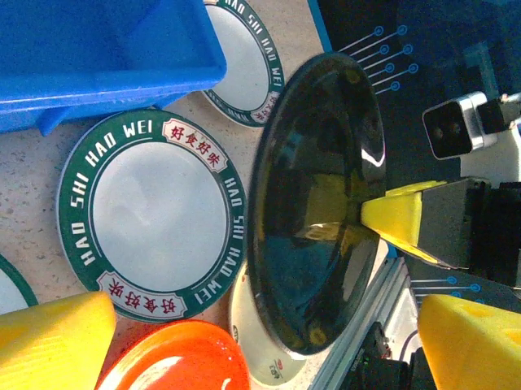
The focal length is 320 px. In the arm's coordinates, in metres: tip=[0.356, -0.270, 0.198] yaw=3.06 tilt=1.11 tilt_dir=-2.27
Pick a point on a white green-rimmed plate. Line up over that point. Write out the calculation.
White green-rimmed plate: pixel (17, 296)
Going straight down, the gripper lands at: (58, 307)
Error right in the picture ≈ -0.026 m
Error up in the picture ≈ 0.006 m
Picture right, in the arm's axes = (cos(yaw), sin(yaw)) = (cos(3.06), sin(3.06)) = (-0.997, 0.082)
Picture up, in the arm's axes = (-sin(yaw), cos(yaw)) = (-0.082, -0.997)
Move = error right · picture right + error up · picture up = -0.026 · (-0.997, 0.082) + 0.006 · (-0.082, -0.997) = (0.025, -0.008) m
Goal = tip + move = (0.356, -0.270) + (0.025, -0.008) = (0.381, -0.278) m
Length of the move = √(0.025² + (-0.008)²) = 0.026 m
Lined up to begin with (within 0.02 m)? 0.026 ≥ 0.02, so no
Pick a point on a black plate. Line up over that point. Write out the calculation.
Black plate: pixel (321, 221)
Going straight down, the gripper lands at: (58, 307)
Error right in the picture ≈ 0.075 m
Error up in the picture ≈ 0.047 m
Picture right, in the arm's axes = (cos(yaw), sin(yaw)) = (cos(3.06), sin(3.06)) = (-0.997, 0.082)
Picture up, in the arm's axes = (-sin(yaw), cos(yaw)) = (-0.082, -0.997)
Move = error right · picture right + error up · picture up = 0.075 · (-0.997, 0.082) + 0.047 · (-0.082, -0.997) = (-0.079, -0.041) m
Goal = tip + move = (0.356, -0.270) + (-0.079, -0.041) = (0.277, -0.311) m
Length of the move = √((-0.079)² + (-0.041)²) = 0.089 m
Lined up to begin with (within 0.02 m)? 0.089 ≥ 0.02, so no
